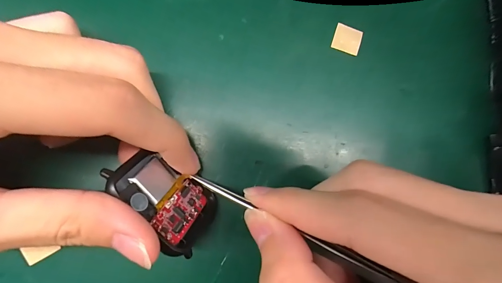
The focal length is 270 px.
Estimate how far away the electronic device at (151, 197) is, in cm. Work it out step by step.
Edges: (101, 169), (198, 238)
Actual span ≈ 5.2 cm
Span in pixels = √((198 − 101)² + (238 − 169)²) = 119 px
Distance from the camera = focal length × actual span / span in pixels = 270 × 5.2 / 119 = 11.8 cm
